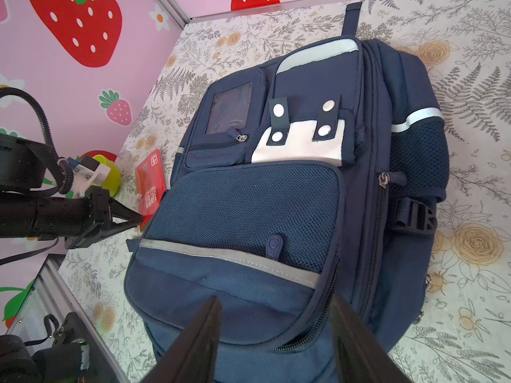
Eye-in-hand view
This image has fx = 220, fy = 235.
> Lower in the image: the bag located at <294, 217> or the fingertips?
the fingertips
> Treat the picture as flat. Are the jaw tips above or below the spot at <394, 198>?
below
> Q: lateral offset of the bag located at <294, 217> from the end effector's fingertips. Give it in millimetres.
19 to the right
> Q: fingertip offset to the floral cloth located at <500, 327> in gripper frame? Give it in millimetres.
204 to the right, 105 down, 54 forward
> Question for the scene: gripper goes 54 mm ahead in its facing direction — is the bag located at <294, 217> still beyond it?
yes
